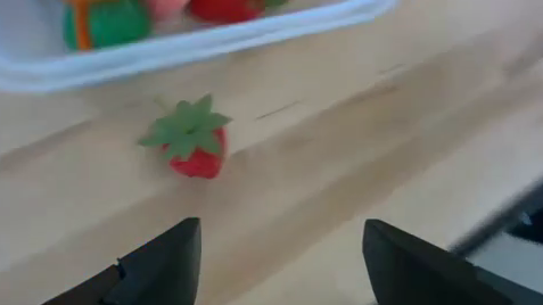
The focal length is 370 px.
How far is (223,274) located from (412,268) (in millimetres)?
126

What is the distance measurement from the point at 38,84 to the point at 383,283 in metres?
0.112

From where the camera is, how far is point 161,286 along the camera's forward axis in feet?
0.227

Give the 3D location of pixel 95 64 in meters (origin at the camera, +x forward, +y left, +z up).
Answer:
(0.113, 0.055, 0.027)

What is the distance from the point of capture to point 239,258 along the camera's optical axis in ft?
0.624

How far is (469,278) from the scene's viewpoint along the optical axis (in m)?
0.070

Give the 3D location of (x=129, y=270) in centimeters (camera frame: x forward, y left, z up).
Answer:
(6.9, 2.8, -2.3)

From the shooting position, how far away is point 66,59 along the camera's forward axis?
110mm

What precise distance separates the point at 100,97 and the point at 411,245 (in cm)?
14.3

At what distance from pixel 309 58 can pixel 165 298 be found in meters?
0.162

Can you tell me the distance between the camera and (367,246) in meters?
0.105

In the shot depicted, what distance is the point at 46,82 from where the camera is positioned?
10.8 centimetres

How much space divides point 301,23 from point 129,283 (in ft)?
0.365

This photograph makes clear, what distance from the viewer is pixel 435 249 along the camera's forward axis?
8.5cm

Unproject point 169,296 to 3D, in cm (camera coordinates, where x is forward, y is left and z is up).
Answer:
(7.4, 2.1, -3.0)

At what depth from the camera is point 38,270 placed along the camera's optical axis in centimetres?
15.6

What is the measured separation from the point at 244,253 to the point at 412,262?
124mm

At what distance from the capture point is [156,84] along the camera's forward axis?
0.175m
